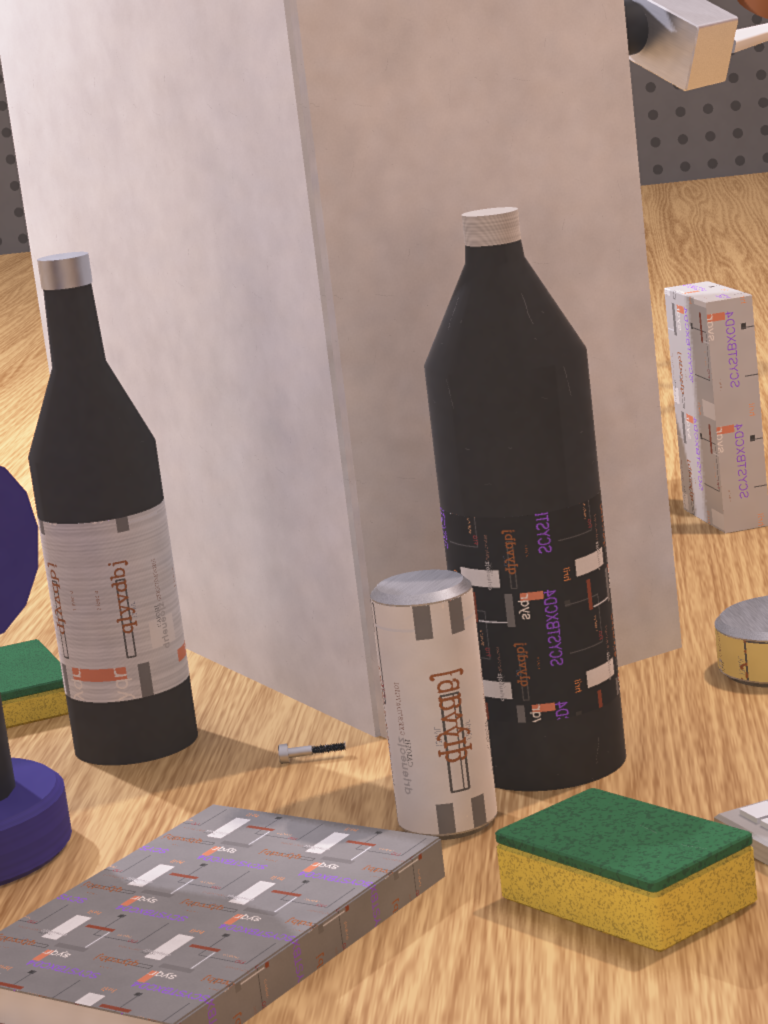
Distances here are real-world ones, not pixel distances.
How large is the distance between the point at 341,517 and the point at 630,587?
0.207 meters

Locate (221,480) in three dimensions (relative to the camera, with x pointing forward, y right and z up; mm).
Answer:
(1474, -104, 20)

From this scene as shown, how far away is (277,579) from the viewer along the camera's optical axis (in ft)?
4.705

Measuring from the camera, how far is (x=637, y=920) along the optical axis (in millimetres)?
1042

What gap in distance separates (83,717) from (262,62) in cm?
40.0

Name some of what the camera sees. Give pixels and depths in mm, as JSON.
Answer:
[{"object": "box", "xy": [717, 405], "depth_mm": 1687}, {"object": "bottle", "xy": [106, 543], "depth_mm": 1336}]

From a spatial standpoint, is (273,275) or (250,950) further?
(273,275)

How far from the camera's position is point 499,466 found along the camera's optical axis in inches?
47.46

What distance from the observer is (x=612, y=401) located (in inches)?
55.31

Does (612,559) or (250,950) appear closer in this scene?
(250,950)

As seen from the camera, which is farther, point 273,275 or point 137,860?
point 273,275

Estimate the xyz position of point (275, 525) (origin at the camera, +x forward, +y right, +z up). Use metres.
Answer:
(1.419, -0.067, -0.008)

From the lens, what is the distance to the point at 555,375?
1.200m

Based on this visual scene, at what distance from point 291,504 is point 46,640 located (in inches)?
12.99

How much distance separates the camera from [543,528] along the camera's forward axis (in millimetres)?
1213

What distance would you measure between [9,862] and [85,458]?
0.247 meters

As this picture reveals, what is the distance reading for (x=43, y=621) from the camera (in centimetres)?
169.7

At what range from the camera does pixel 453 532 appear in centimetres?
123.6
